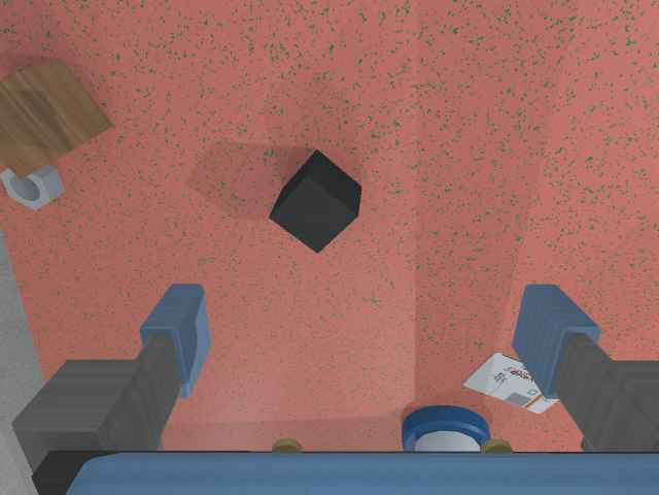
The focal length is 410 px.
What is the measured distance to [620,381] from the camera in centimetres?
8.5

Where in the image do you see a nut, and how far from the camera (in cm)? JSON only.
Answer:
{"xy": [29, 191], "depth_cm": 30.7}

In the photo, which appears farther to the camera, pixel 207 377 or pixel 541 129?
pixel 207 377

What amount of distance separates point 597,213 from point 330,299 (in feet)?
0.668

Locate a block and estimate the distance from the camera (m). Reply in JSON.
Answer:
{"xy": [317, 202], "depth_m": 0.245}

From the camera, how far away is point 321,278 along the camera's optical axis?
1.089ft

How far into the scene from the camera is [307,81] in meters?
0.245

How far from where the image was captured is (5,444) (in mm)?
869

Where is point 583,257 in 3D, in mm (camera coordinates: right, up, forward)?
(181, -7, 291)

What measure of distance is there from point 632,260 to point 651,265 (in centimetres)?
1.4

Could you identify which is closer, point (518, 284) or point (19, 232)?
point (518, 284)

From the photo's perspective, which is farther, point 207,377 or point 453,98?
point 207,377

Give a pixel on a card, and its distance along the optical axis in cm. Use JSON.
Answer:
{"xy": [509, 383], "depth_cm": 37.5}

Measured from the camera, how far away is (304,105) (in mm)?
253

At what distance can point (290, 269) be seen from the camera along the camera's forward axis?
330mm

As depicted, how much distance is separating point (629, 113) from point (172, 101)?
0.902 feet

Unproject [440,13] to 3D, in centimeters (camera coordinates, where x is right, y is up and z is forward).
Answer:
(5.9, 12.4, 21.6)

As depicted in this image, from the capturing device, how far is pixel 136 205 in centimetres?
31.3

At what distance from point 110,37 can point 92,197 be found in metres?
0.123

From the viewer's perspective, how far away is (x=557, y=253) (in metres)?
0.291
